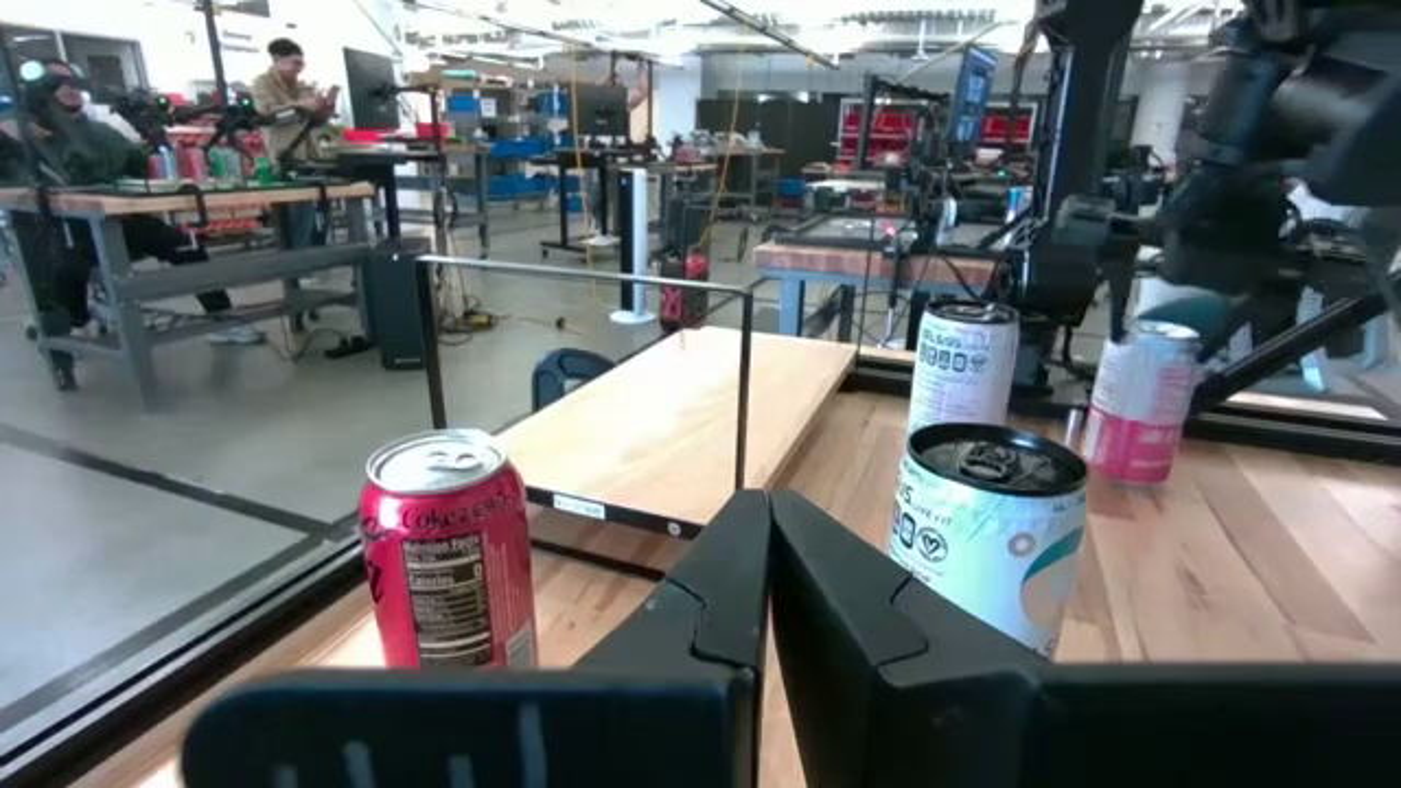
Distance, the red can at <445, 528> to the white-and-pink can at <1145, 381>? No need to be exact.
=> The white-and-pink can at <1145, 381> lies at a distance from the red can at <445, 528> of about 508 millimetres.
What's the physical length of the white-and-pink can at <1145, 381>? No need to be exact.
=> The span of the white-and-pink can at <1145, 381> along its longest direction is 127 millimetres.
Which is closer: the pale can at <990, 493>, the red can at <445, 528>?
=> Of the pale can at <990, 493> and the red can at <445, 528>, the camera is closer to the pale can.
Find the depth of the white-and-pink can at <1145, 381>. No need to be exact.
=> The distance from the camera to the white-and-pink can at <1145, 381> is 530 millimetres.
